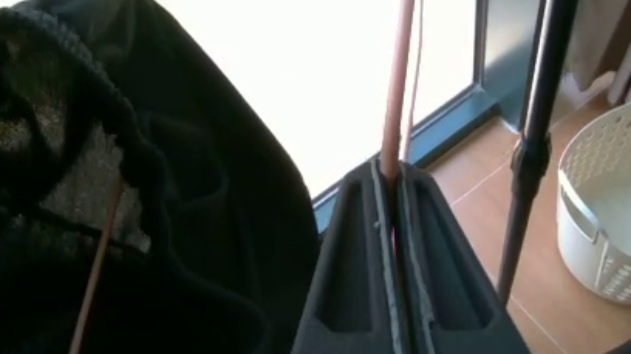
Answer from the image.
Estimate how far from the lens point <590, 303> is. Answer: Around 110.2 cm.
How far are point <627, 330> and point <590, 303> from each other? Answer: Around 9.2 cm.
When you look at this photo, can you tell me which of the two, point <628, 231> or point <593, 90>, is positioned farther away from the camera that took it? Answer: Point <593, 90>.
